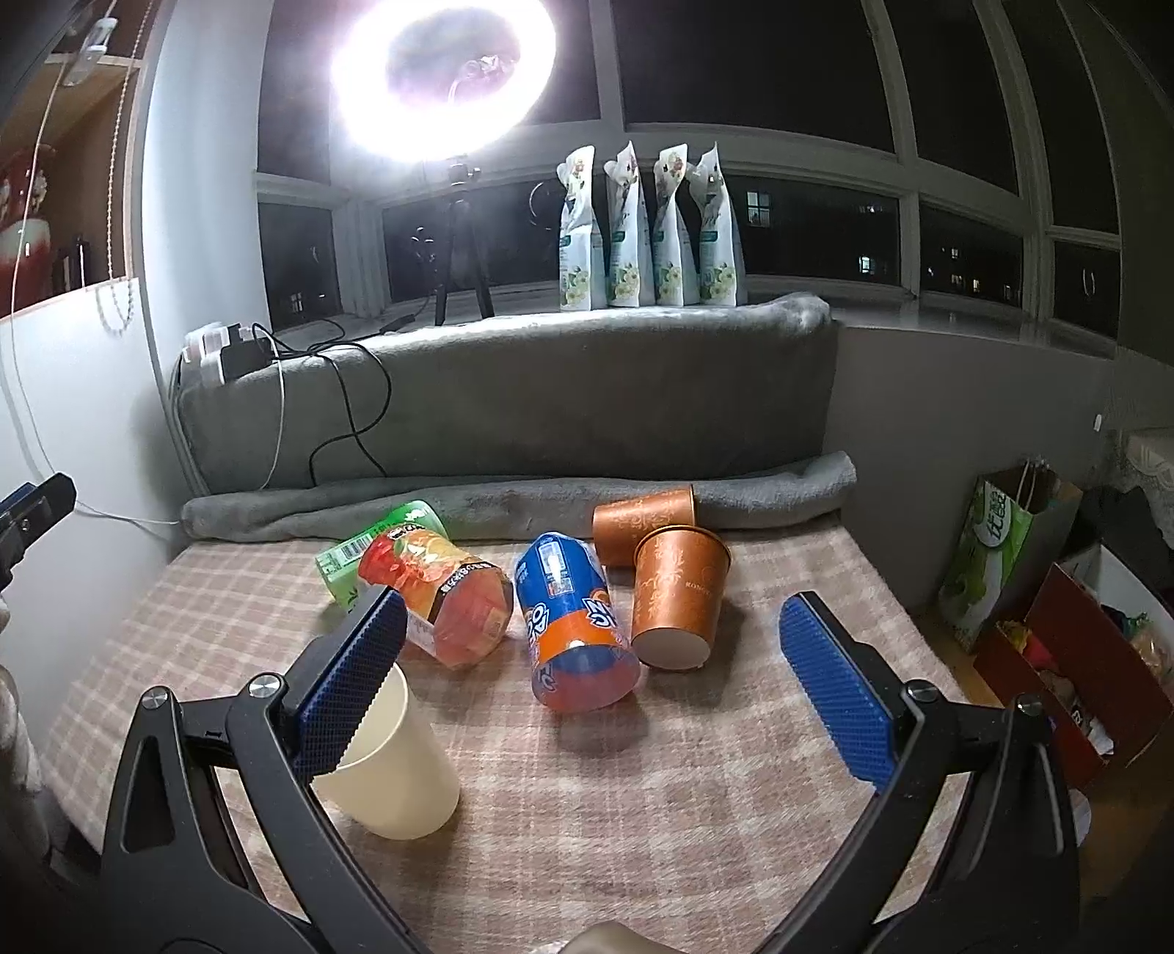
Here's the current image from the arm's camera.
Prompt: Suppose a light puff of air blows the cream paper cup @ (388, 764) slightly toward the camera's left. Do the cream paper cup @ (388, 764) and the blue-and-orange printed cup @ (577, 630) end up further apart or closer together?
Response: further apart

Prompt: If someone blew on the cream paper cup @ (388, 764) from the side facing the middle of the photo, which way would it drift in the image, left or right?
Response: left

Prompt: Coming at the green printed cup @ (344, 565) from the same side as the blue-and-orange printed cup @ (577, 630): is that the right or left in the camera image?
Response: right

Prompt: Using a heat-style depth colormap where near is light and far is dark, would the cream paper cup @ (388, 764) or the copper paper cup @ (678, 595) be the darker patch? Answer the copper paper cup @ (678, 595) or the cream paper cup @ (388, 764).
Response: the copper paper cup

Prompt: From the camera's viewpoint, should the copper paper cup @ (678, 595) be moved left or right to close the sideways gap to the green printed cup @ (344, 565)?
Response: left

